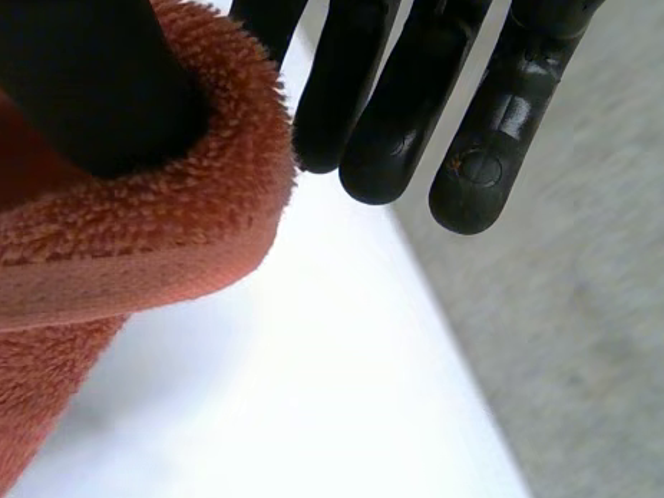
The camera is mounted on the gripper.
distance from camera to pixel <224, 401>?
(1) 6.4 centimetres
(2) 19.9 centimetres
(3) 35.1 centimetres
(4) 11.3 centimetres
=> (3) 35.1 centimetres
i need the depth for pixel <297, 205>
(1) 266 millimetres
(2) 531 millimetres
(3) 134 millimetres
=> (2) 531 millimetres
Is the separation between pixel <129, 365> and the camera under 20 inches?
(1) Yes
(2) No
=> (1) Yes
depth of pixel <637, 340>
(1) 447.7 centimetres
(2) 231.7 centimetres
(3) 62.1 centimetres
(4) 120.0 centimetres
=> (3) 62.1 centimetres
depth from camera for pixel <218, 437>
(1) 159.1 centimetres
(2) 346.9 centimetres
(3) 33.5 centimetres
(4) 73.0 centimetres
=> (3) 33.5 centimetres
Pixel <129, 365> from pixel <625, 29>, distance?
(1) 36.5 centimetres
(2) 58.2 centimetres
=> (2) 58.2 centimetres
